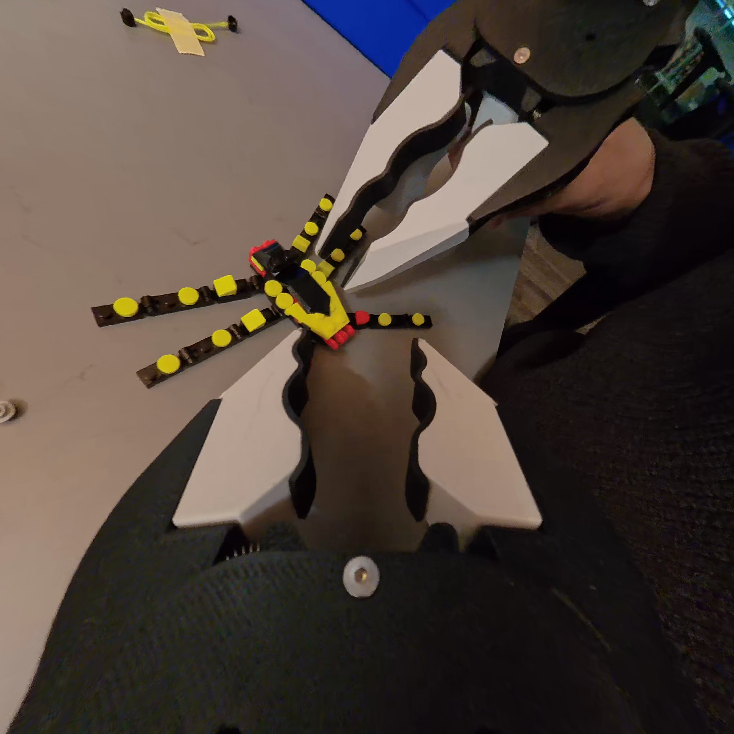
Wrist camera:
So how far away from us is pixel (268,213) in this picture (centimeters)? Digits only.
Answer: 18.5
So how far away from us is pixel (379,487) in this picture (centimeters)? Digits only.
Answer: 16.3
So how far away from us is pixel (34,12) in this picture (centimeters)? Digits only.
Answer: 15.9
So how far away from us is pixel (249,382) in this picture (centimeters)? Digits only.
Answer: 10.1
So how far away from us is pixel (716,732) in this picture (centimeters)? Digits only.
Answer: 9.0
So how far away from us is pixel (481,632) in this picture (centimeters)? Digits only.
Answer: 4.4
